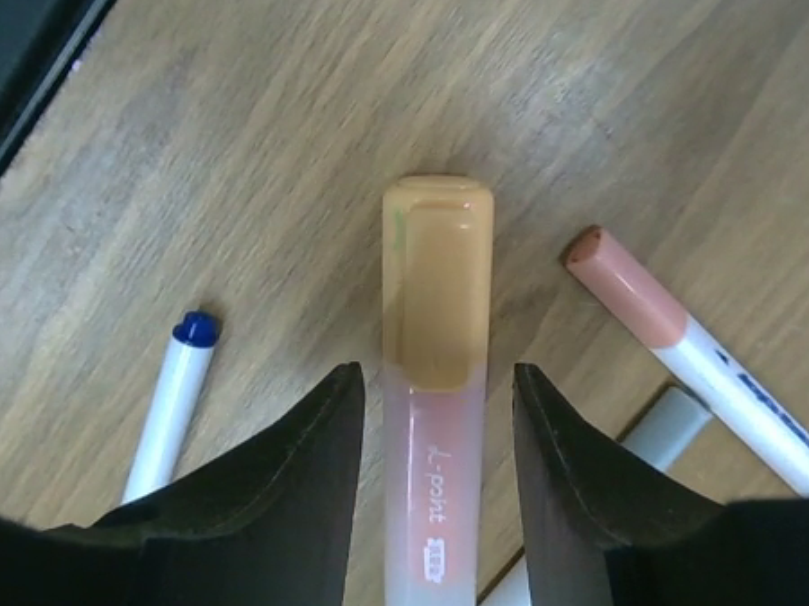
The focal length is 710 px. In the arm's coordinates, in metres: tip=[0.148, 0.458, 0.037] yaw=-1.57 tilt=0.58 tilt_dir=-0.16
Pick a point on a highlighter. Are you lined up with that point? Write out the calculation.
Highlighter: pixel (437, 216)
Where the gripper would land: (434, 371)
Error right in the picture ≈ 0.001 m
Error up in the picture ≈ 0.034 m
Picture right, in the arm's axes = (cos(yaw), sin(yaw)) = (cos(-1.57), sin(-1.57)) = (0.001, -1.000)
Picture up, in the arm's axes = (-sin(yaw), cos(yaw)) = (1.000, 0.001)
Move = error right × picture right + error up × picture up = 0.001 × (0.001, -1.000) + 0.034 × (1.000, 0.001) = (0.034, -0.001) m
New position = tip + move = (0.148, 0.458) + (0.034, -0.001) = (0.182, 0.457) m
Length of the move = √(0.034² + (-0.001)²) = 0.034 m
Lined up (within 0.02 m)? 0.034 ≥ 0.02, so no
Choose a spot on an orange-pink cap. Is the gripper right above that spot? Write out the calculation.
Orange-pink cap: pixel (597, 258)
Where the gripper would land: (434, 371)
Error right in the picture ≈ 0.037 m
Error up in the picture ≈ 0.022 m
Picture right, in the arm's axes = (cos(yaw), sin(yaw)) = (cos(-1.57), sin(-1.57)) = (0.001, -1.000)
Picture up, in the arm's axes = (-sin(yaw), cos(yaw)) = (1.000, 0.001)
Move = error right × picture right + error up × picture up = 0.037 × (0.001, -1.000) + 0.022 × (1.000, 0.001) = (0.022, -0.037) m
New position = tip + move = (0.148, 0.458) + (0.022, -0.037) = (0.170, 0.421) m
Length of the move = √(0.022² + (-0.037)²) = 0.043 m
Lined up (within 0.02 m)? 0.043 ≥ 0.02, so no
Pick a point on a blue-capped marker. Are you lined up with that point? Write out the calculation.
Blue-capped marker: pixel (195, 337)
Where the gripper would land: (434, 371)
Error right in the picture ≈ -0.053 m
Error up in the picture ≈ 0.007 m
Picture right, in the arm's axes = (cos(yaw), sin(yaw)) = (cos(-1.57), sin(-1.57)) = (0.001, -1.000)
Picture up, in the arm's axes = (-sin(yaw), cos(yaw)) = (1.000, 0.001)
Move = error right × picture right + error up × picture up = -0.053 × (0.001, -1.000) + 0.007 × (1.000, 0.001) = (0.007, 0.053) m
New position = tip + move = (0.148, 0.458) + (0.007, 0.053) = (0.155, 0.511) m
Length of the move = √(0.007² + 0.053²) = 0.053 m
Lined up (within 0.02 m)? 0.053 ≥ 0.02, so no
